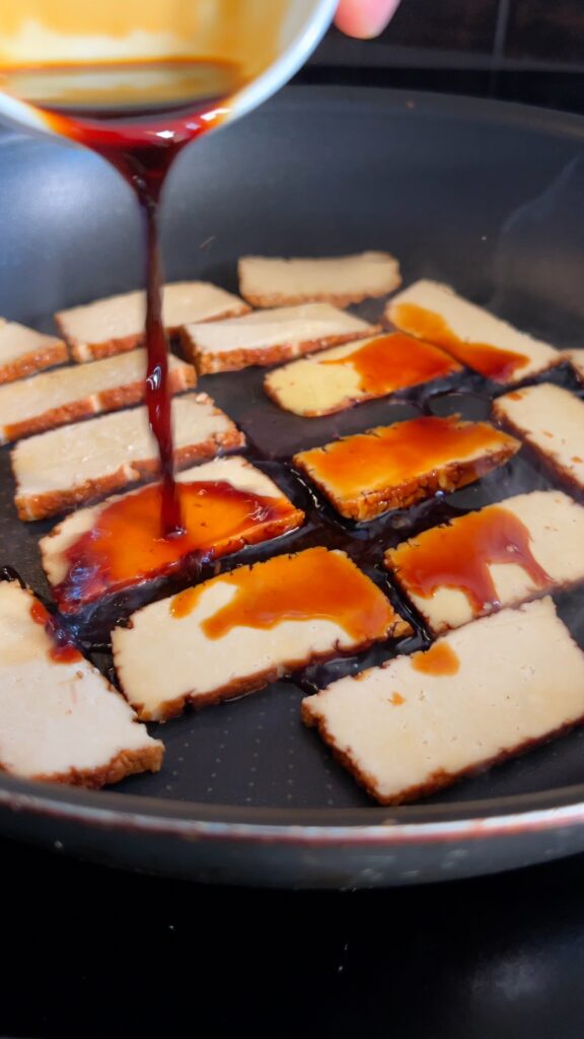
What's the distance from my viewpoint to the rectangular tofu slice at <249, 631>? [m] About 0.357 m
